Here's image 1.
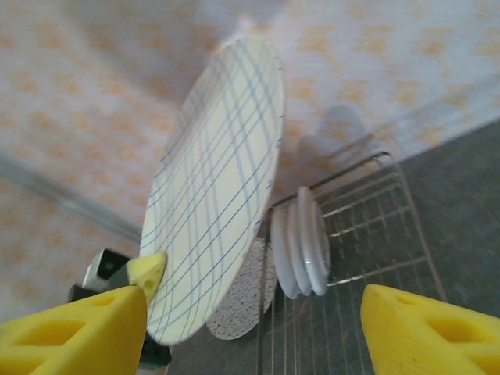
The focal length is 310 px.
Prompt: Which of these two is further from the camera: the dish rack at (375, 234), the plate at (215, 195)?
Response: dish rack

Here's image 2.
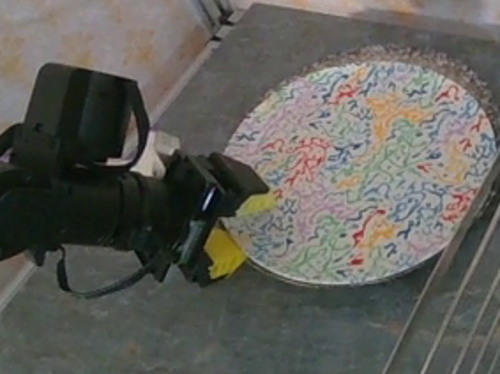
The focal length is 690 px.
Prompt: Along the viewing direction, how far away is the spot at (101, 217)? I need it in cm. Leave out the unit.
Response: 46.2

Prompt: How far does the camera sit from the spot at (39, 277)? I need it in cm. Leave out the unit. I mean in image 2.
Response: 73.8

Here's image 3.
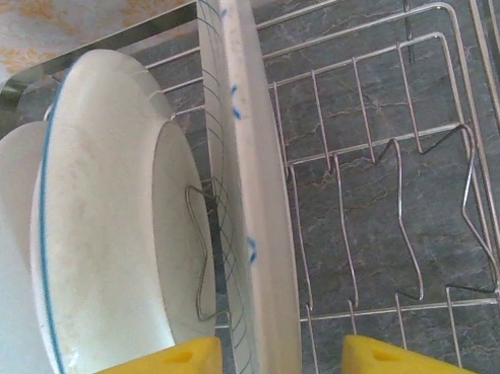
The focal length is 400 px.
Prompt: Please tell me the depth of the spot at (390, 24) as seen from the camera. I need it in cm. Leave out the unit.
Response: 29.0

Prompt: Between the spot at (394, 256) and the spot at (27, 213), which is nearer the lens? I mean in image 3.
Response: spot at (27, 213)

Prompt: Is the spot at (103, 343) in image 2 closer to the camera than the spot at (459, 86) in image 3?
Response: nope

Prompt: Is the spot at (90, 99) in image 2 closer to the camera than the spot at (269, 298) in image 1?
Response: yep

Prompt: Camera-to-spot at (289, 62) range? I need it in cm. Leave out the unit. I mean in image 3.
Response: 32.2

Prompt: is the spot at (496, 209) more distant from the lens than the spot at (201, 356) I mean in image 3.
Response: yep

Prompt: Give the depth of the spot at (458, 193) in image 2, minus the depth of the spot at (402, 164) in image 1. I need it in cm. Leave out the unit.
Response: -10.0

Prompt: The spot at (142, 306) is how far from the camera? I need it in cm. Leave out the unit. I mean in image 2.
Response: 66.2

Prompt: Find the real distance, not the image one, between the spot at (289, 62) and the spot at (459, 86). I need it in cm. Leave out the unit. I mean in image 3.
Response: 13.0

